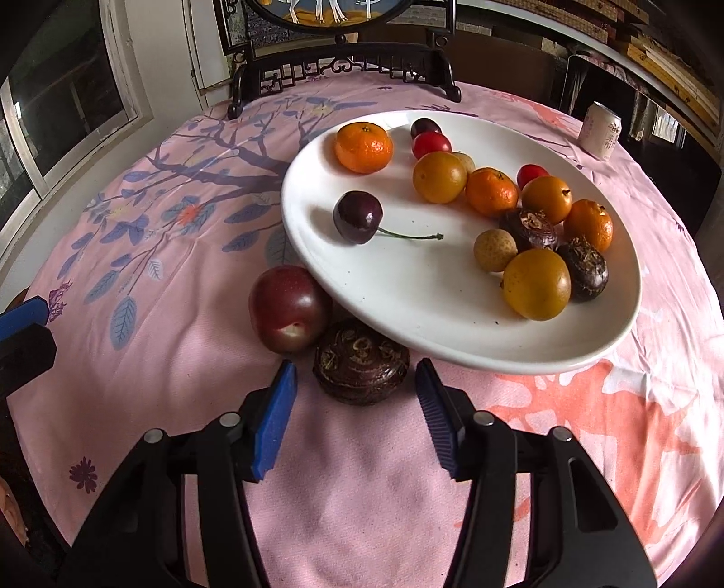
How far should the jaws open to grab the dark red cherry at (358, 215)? 0.026 metres.
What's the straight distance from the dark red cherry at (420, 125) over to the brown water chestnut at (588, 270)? 0.176 metres.
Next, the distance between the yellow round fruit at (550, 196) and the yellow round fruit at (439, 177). 0.078 metres.
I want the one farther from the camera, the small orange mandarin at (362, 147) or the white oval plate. The small orange mandarin.
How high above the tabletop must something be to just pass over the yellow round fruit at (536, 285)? 0.039 metres.
